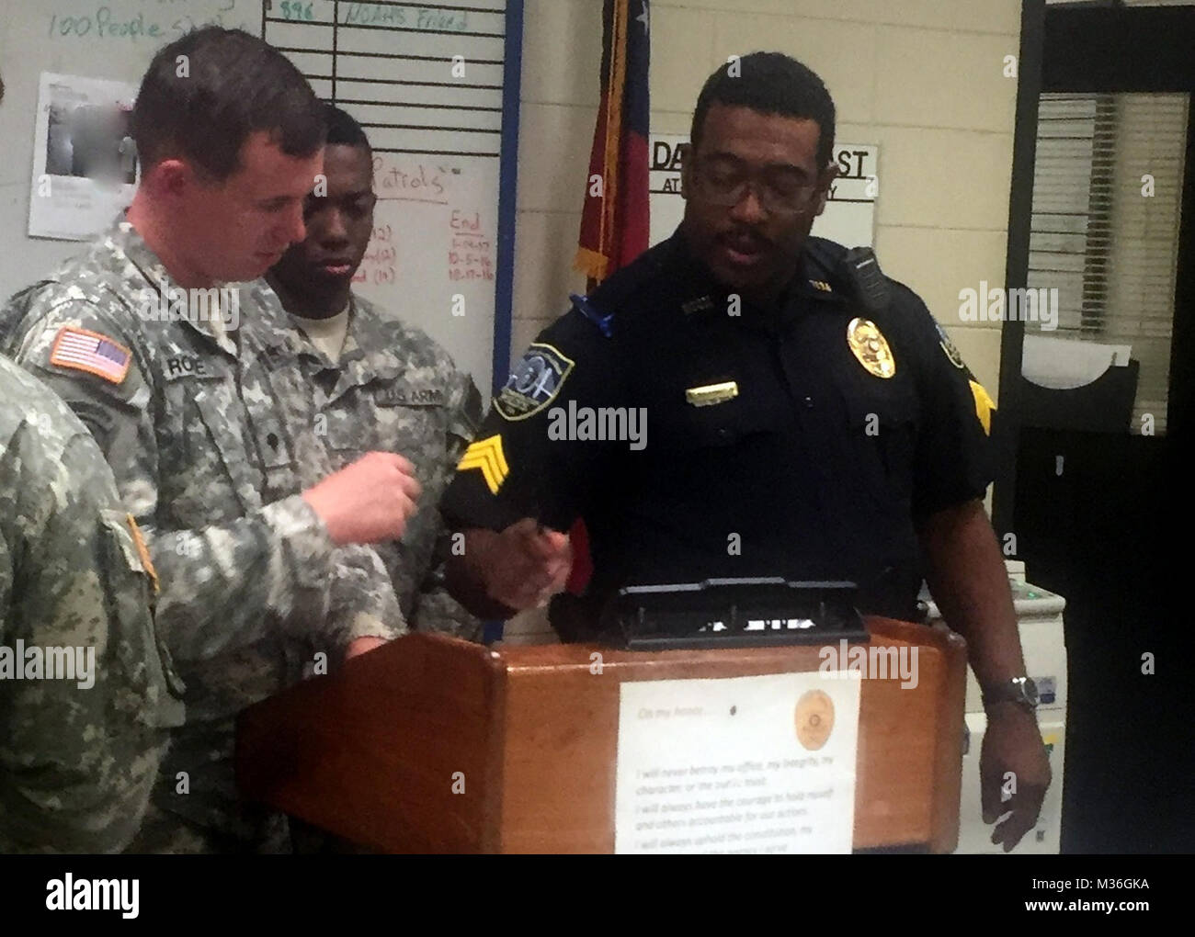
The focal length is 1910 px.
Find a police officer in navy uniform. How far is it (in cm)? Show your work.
Location: (753, 423)
Endpoints: (628, 267), (1046, 786)
Span in pixels = sqrt((1046 - 628)^2 + (786 - 267)^2) = 666 px
True span ≈ 73.8 cm
Depth = focal length * true span / span in pixels = 1910 * 73.8 / 666 = 211.6 cm
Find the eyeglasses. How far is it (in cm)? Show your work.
Location: (765, 183)
Endpoints: (693, 174), (813, 197)
Span in pixels = sqrt((813 - 693)^2 + (197 - 174)^2) = 122 px
True span ≈ 13.6 cm
Depth = focal length * true span / span in pixels = 1910 * 13.6 / 122 = 212.9 cm
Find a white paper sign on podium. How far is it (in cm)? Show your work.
Location: (736, 765)
Endpoints: (617, 774), (856, 753)
Span in pixels = sqrt((856 - 617)^2 + (774 - 753)^2) = 240 px
True span ≈ 22.4 cm
Depth = focal length * true span / span in pixels = 1910 * 22.4 / 240 = 178.3 cm
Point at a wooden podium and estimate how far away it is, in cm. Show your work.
Location: (565, 744)
Endpoints: (237, 750), (960, 732)
Span in pixels = sqrt((960 - 237)^2 + (750 - 732)^2) = 723 px
True span ≈ 66.9 cm
Depth = focal length * true span / span in pixels = 1910 * 66.9 / 723 = 176.7 cm
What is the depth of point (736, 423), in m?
2.09
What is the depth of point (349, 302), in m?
2.13
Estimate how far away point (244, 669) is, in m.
2.03
